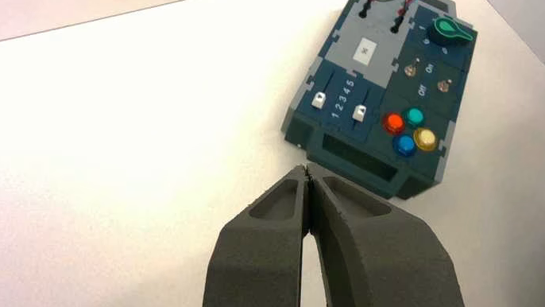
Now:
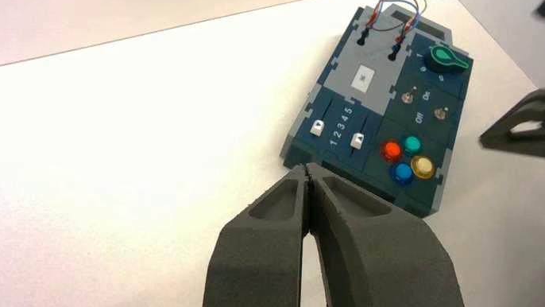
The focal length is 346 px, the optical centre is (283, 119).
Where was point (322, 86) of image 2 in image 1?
[324, 59]
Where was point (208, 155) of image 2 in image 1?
[209, 130]
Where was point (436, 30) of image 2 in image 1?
[440, 2]
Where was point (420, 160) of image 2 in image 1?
[423, 132]
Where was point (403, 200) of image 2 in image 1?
[406, 172]
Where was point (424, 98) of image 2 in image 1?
[427, 70]
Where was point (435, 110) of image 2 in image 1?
[438, 82]
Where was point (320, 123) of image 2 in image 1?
[322, 96]
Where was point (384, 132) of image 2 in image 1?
[387, 104]
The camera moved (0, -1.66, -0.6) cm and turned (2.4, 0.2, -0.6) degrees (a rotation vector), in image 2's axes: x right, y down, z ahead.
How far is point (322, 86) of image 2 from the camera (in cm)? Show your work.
In image 1: (324, 59)
Lens distortion: small
Without the rotation = (324, 59) rotated by (-2.4, -0.2, 0.6) degrees = (323, 74)
Parallax in y = 74 − 86 = -12 px
Pixels from centre = 74 − 119 = -45 px
Depth = (focal length × move down − pixels from centre × move ahead) ÷ parallax = (346 × (-1.66) − (-45) × (-0.6)) ÷ (-12) = (-574.36 − 27) ÷ (-12) = -601.36 ÷ (-12) = 50.1 cm
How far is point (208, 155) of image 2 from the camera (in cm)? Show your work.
In image 1: (209, 130)
Lens distortion: small
Without the rotation = (209, 130) rotated by (-2.4, -0.2, 0.6) degrees = (207, 144)
Parallax in y = 144 − 155 = -11 px
Pixels from centre = 144 − 119 = 25 px
Depth = (focal length × move down − pixels from centre × move ahead) ÷ parallax = (346 × (-1.66) − 25 × (-0.6)) ÷ (-11) = (-574.36 − (-15)) ÷ (-11) = -559.36 ÷ (-11) = 50.9 cm
